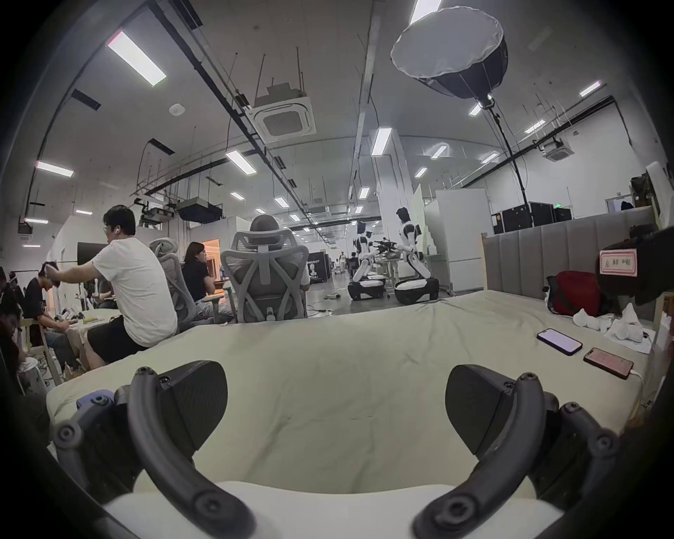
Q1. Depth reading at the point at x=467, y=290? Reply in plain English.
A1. The camera is separated from the point at x=467, y=290 by 287 cm.

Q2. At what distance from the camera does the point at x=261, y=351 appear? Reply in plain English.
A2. The point at x=261, y=351 lies at roughly 69 cm from the camera.

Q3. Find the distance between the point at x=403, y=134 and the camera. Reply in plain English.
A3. The point at x=403, y=134 is at a depth of 573 cm.

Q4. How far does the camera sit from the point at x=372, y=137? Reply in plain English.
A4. The point at x=372, y=137 lies at roughly 542 cm from the camera.

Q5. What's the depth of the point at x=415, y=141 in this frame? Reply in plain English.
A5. The point at x=415, y=141 appears at a camera distance of 588 cm.

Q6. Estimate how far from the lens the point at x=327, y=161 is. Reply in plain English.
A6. The depth at the point at x=327, y=161 is 664 cm.

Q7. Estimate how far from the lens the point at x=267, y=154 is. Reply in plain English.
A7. Along the camera's viewing axis, the point at x=267, y=154 is 444 cm out.

